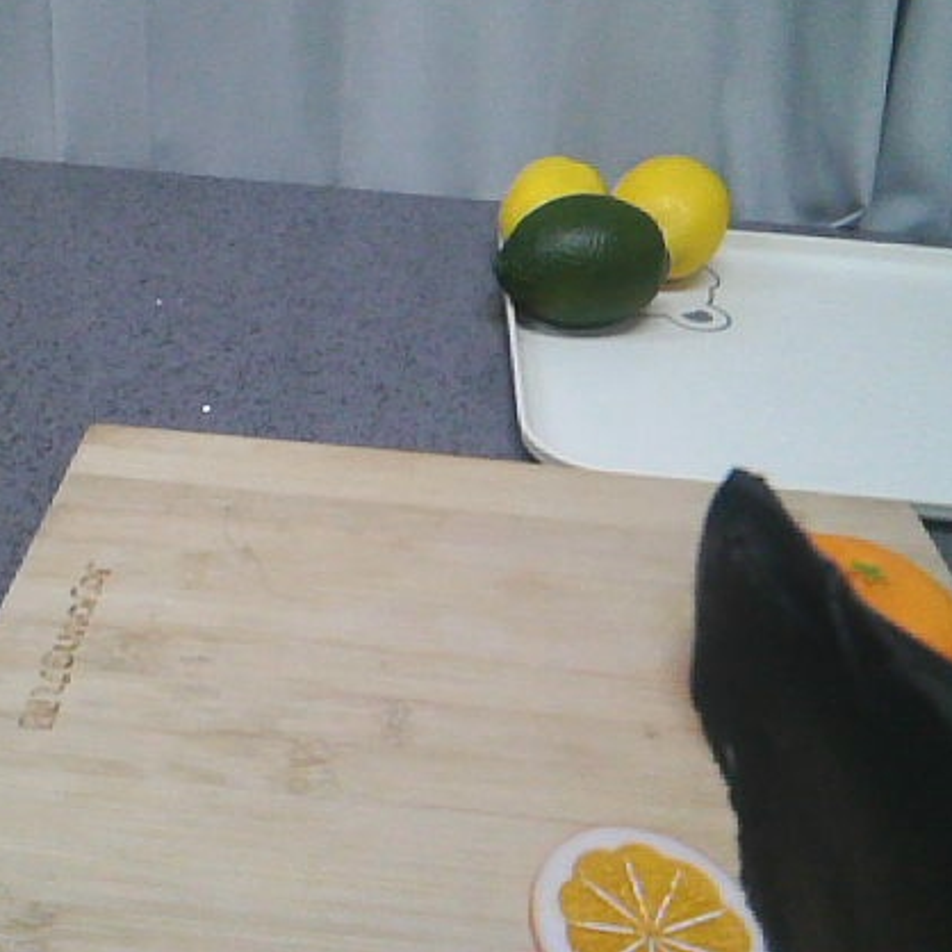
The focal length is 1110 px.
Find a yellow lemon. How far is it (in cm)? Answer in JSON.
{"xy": [686, 197], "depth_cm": 60.1}
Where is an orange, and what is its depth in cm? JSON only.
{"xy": [893, 584], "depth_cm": 31.1}
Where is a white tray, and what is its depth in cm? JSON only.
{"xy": [823, 363], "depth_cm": 56.4}
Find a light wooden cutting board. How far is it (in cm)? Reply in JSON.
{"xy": [294, 698], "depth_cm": 33.5}
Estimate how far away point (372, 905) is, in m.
0.279
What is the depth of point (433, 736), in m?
0.325
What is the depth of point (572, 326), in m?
0.581
